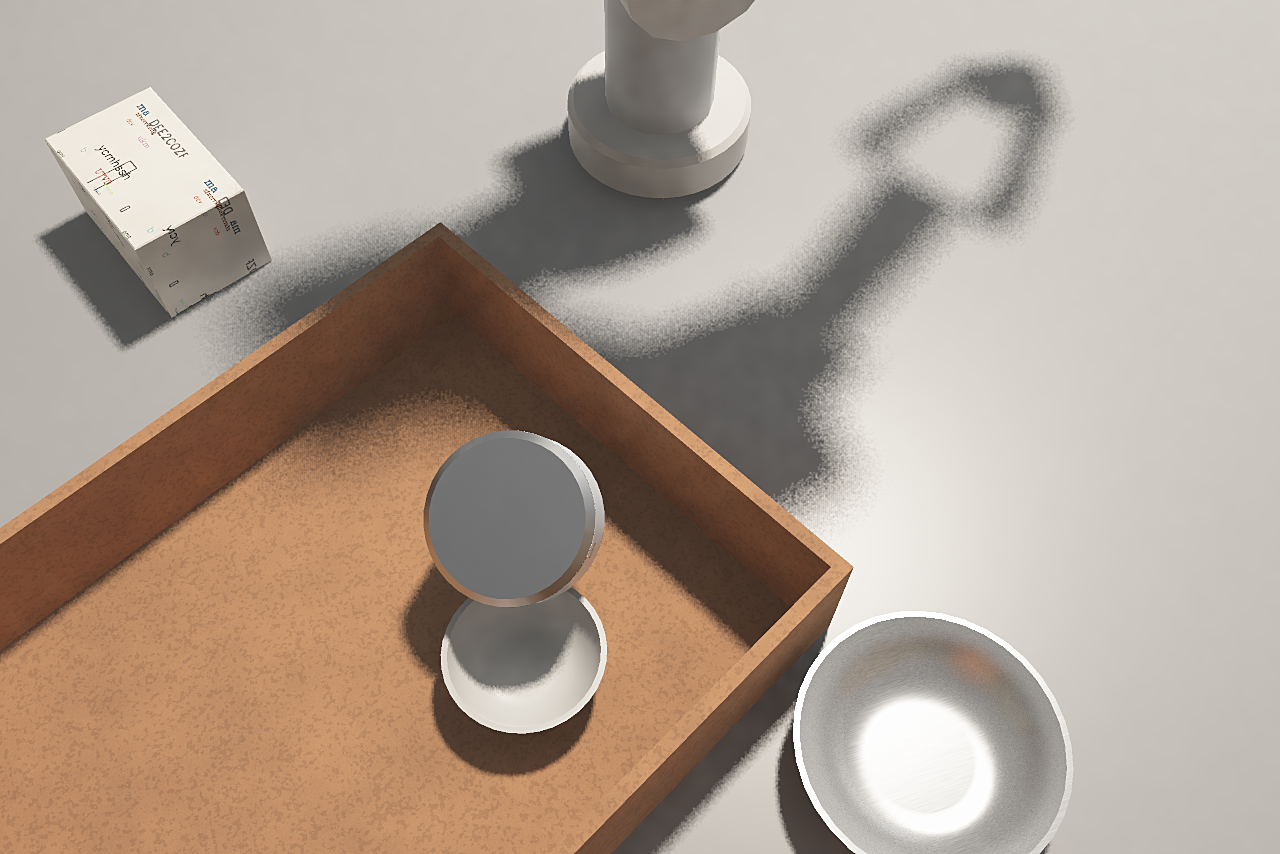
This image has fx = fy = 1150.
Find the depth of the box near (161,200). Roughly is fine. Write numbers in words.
Six hundred seventy millimetres
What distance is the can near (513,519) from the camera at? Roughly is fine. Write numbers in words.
Five hundred fifty-one millimetres
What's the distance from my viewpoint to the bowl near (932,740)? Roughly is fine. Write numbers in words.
Five hundred seventy-three millimetres
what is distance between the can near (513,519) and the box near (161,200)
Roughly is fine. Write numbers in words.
Three hundred three millimetres
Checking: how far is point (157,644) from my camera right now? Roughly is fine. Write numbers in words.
Five hundred ninety-four millimetres
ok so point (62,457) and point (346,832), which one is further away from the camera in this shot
Point (62,457)
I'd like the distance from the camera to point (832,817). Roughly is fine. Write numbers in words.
Five hundred thirty-three millimetres
